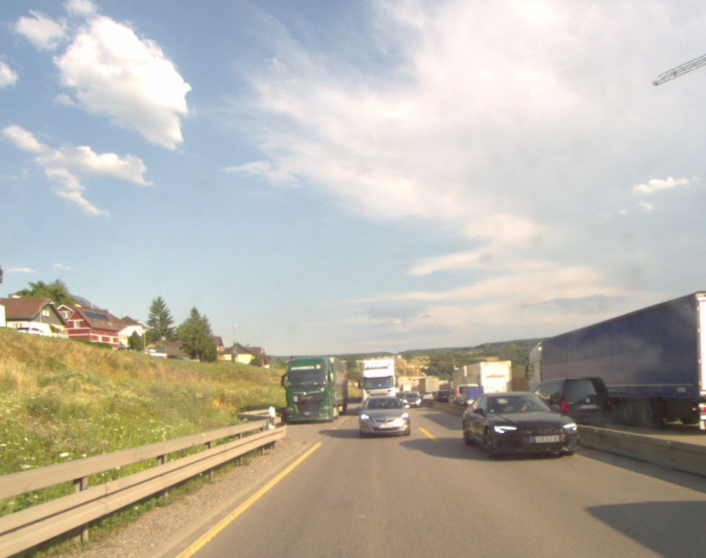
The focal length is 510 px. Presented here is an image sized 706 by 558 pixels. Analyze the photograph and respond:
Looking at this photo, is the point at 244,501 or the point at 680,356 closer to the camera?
the point at 244,501

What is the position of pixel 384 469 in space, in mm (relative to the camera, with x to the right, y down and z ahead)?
(677, 4070, 10424)

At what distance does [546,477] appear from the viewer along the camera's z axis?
851 cm

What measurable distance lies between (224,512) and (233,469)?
13.1 feet

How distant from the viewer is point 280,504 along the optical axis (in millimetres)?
7304

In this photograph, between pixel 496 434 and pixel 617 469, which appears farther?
pixel 496 434

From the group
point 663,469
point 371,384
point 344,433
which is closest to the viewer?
point 663,469

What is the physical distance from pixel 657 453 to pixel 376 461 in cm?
593

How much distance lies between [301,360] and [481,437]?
709 inches

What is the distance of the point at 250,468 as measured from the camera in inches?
422

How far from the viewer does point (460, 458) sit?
11.6 metres

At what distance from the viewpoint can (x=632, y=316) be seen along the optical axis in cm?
1746

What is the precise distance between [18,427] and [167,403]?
12.2m

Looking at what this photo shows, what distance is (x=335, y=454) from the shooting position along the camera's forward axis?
1344 cm

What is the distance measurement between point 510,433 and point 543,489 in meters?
3.09

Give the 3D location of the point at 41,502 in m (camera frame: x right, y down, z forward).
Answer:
(-2.76, 1.95, 4.30)

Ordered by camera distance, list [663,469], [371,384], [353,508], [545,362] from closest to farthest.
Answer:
[353,508]
[663,469]
[545,362]
[371,384]

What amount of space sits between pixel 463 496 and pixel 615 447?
5082 millimetres

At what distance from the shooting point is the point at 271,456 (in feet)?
42.2

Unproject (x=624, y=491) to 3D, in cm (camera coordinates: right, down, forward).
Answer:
(420, 320, 718)

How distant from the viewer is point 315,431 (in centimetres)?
2208

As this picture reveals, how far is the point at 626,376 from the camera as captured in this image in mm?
17325

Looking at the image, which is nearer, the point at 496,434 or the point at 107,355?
the point at 496,434
